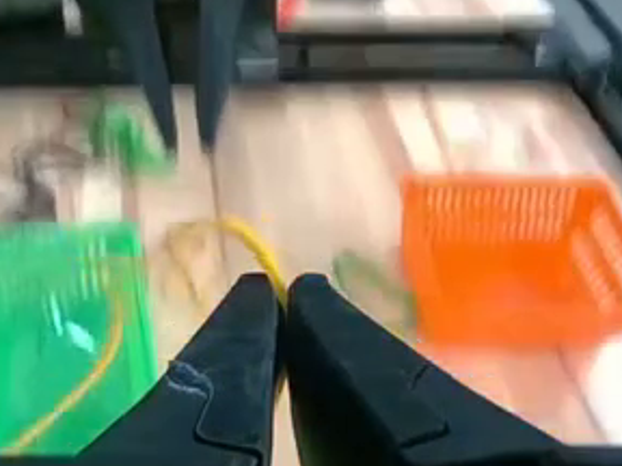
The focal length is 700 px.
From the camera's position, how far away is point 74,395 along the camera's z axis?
395 mm

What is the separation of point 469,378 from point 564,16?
7.261ft

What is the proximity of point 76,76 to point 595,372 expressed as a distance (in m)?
0.445

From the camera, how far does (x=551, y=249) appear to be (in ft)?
1.789

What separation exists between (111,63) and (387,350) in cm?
55.1

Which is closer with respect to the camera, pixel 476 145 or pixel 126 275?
pixel 126 275

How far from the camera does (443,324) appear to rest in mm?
449

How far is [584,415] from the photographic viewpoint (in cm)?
46.4

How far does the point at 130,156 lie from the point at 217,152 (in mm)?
69

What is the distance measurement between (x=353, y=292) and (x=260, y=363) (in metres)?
0.418

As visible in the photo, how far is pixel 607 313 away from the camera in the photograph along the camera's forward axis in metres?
0.451

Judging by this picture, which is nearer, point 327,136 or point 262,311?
point 262,311

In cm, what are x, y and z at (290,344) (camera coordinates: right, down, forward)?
(-0.3, 1.4, 9.3)

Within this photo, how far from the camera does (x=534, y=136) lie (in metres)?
0.633

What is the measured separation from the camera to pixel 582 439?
452 mm

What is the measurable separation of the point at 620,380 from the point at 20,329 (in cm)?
38.5

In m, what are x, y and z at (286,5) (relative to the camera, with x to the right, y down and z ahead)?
(-0.025, -0.225, 0.684)

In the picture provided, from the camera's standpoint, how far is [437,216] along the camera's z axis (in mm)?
516

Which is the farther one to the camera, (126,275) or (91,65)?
(91,65)

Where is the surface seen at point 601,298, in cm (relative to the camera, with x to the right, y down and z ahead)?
(19.5, 4.4, 50.8)

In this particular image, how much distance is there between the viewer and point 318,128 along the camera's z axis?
1.952 ft

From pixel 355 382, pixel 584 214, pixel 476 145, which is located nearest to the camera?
pixel 355 382

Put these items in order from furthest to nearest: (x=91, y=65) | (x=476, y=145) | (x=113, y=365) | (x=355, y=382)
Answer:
(x=476, y=145), (x=91, y=65), (x=113, y=365), (x=355, y=382)
